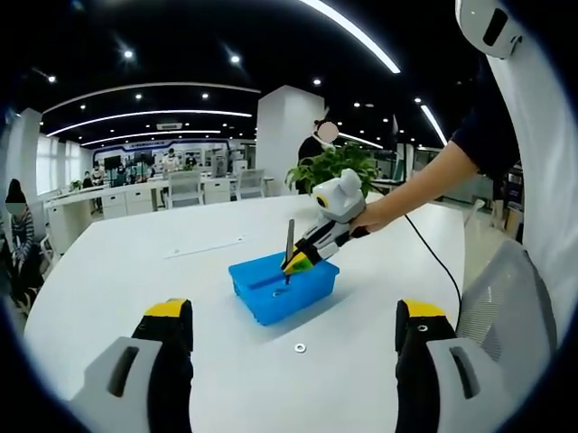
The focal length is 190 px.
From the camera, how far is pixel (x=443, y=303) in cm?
26.2 cm
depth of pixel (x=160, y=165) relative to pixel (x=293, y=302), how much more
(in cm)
393.6 cm
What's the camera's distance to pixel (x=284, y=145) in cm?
327.1 cm
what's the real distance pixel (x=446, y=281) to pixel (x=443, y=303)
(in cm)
9.7 cm
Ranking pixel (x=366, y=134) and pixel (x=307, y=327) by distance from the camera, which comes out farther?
pixel (x=366, y=134)
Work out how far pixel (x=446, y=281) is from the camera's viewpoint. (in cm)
32.9 cm
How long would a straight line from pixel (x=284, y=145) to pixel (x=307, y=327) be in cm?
335.3 cm
